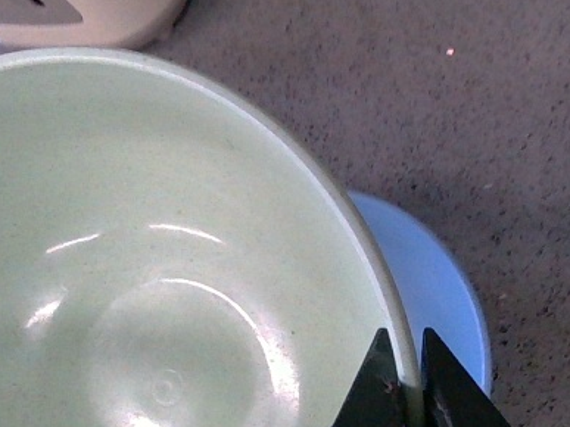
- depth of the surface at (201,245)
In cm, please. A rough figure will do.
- 15 cm
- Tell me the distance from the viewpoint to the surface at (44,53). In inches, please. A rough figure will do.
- 4 in
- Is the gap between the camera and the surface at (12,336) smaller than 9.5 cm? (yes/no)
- No
